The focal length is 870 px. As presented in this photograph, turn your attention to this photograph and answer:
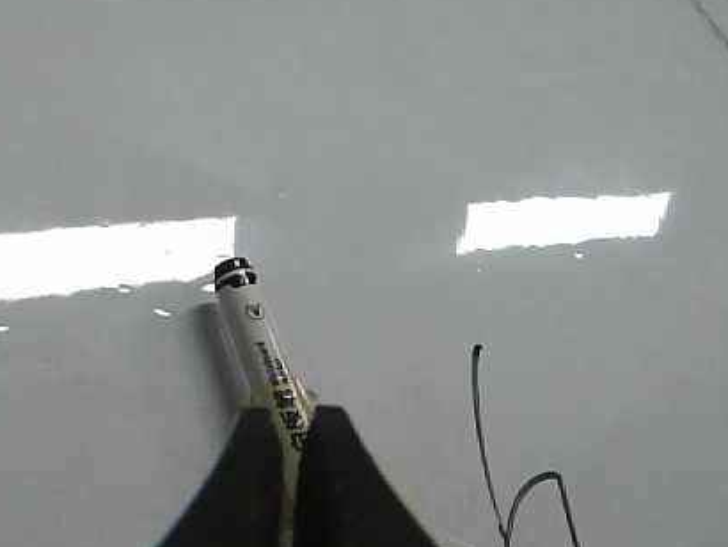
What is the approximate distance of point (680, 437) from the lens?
1.487 ft

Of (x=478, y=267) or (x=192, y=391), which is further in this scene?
(x=478, y=267)

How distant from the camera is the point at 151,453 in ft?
0.939

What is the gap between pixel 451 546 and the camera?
0.339 m

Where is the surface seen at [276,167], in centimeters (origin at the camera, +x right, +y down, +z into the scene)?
(-3.8, -4.6, 37.5)

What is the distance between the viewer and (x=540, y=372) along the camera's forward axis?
416 millimetres

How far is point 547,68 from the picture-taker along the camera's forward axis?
52.8cm

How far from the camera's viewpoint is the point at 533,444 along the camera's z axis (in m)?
0.390

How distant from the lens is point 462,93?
47.3 centimetres

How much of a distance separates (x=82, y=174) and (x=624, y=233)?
0.318m

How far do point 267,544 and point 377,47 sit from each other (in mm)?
389

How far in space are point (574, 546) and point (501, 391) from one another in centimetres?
6.7

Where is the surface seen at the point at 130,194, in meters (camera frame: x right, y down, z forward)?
(-0.089, -0.030, 0.326)

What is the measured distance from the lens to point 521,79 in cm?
50.8

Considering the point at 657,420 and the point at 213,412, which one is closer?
the point at 213,412

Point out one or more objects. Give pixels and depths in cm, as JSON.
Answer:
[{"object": "marker", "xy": [258, 336], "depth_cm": 32.5}]

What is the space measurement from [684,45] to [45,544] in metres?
0.550

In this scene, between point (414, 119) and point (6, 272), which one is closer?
point (6, 272)
